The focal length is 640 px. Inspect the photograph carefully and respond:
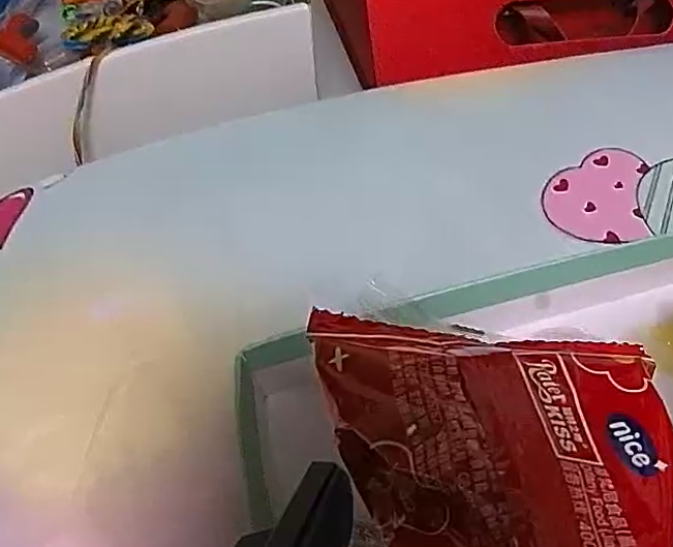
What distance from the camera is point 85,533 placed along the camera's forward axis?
211 millimetres

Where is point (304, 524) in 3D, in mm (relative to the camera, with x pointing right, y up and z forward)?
(-6, -36, 87)

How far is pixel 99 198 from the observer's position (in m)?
0.326

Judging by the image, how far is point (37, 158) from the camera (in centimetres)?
37.0

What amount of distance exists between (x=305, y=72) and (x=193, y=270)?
16.1 centimetres

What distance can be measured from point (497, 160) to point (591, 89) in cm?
9.1

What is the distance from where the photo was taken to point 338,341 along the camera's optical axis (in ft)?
0.387

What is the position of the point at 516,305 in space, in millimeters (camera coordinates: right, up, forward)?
(67, -12, 232)

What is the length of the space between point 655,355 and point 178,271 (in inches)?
8.19

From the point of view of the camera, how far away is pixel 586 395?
99 mm

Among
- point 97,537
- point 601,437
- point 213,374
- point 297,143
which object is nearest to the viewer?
point 601,437

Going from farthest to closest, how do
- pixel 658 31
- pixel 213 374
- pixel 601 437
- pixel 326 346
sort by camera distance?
pixel 658 31 > pixel 213 374 > pixel 326 346 > pixel 601 437

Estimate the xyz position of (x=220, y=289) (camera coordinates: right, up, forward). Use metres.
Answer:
(-0.051, -0.006, 0.275)

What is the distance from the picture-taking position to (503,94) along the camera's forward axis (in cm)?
34.6

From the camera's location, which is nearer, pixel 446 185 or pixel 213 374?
pixel 213 374

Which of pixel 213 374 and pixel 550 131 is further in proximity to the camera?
pixel 550 131

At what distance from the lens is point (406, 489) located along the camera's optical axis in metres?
0.095

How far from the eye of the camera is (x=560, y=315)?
0.236 meters

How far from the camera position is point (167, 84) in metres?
0.364

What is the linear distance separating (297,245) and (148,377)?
0.088 metres

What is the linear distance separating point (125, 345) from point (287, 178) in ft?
0.377

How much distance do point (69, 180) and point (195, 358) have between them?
0.508 ft

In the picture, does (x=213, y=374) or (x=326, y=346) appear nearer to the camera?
(x=326, y=346)
